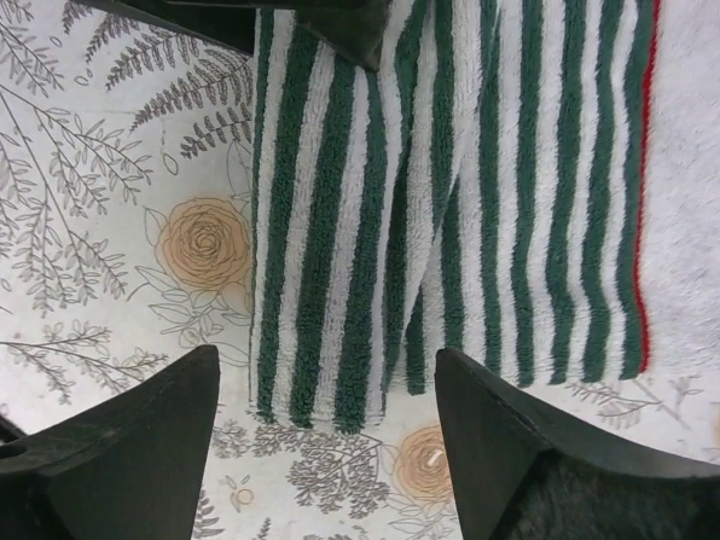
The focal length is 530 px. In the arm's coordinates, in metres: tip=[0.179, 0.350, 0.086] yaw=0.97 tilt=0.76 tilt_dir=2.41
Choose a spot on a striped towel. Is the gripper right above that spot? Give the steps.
Striped towel: at (446, 168)
Spot straight below the gripper: (311, 327)
Error right in the image: about 0.050 m
Error up in the image: about 0.058 m
Image right, in the arm's axes = (cos(yaw), sin(yaw)) = (cos(0.97), sin(0.97)) = (0.565, 0.825)
Image up, in the arm's axes = (-sin(yaw), cos(yaw)) = (-0.825, 0.565)
Move = error right * image right + error up * image up = 0.050 * (0.565, 0.825) + 0.058 * (-0.825, 0.565) = (-0.020, 0.074) m
Target = tip + move = (0.179, 0.350) + (-0.020, 0.074) = (0.159, 0.424) m
Distance to move = sqrt((-0.020)^2 + 0.074^2) = 0.077 m
Lined up (within 0.02 m)? 0.077 >= 0.02, so no
